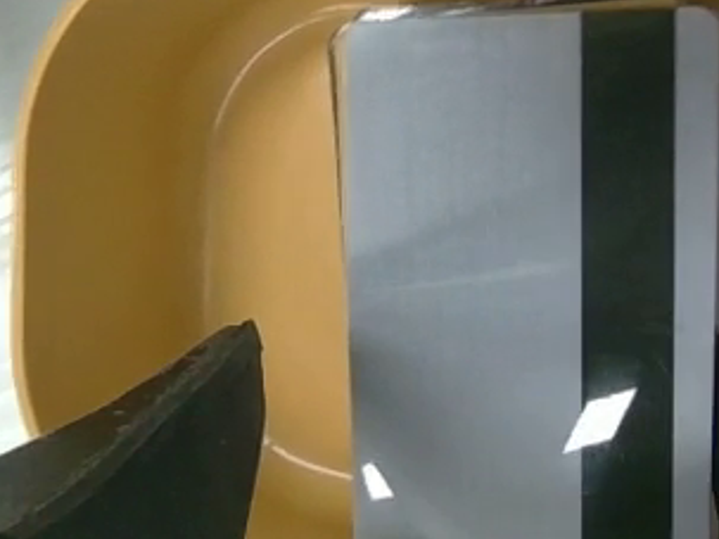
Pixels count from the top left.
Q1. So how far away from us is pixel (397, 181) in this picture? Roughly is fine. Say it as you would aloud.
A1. one hundred forty-nine millimetres

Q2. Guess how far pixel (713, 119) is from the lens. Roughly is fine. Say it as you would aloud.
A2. one hundred twenty-six millimetres

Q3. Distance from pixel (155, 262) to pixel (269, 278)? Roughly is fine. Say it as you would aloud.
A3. twenty-one millimetres

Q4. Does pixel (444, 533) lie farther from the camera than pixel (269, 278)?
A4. nope

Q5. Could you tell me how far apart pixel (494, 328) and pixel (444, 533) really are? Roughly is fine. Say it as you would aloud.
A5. thirty-two millimetres

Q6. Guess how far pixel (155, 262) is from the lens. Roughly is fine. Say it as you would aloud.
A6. one hundred ninety-four millimetres

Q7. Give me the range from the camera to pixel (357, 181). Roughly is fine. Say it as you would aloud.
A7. one hundred fifty-two millimetres

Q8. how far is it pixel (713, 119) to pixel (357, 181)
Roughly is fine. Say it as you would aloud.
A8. fifty-two millimetres

